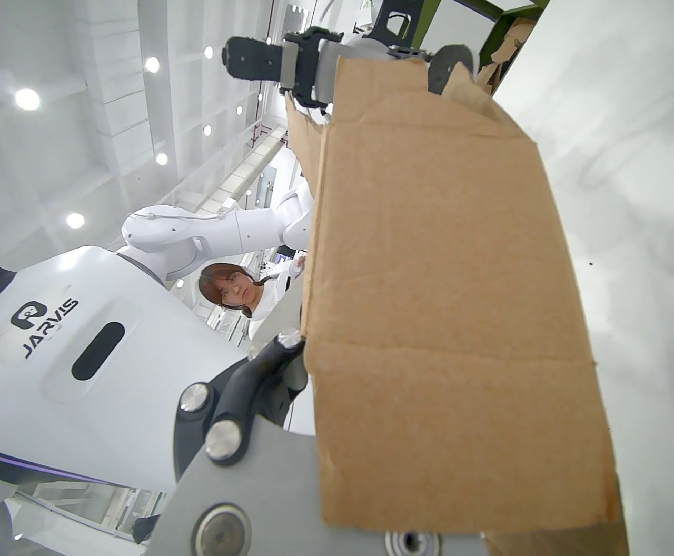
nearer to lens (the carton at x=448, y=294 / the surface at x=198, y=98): the carton at x=448, y=294
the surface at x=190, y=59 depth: 4.0 meters
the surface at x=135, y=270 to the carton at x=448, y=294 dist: 0.4 meters
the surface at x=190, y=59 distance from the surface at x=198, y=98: 0.6 meters
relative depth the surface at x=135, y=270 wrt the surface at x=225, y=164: -5.4 meters
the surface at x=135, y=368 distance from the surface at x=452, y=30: 1.4 meters
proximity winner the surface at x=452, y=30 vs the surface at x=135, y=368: the surface at x=135, y=368
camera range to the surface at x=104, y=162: 3.6 meters
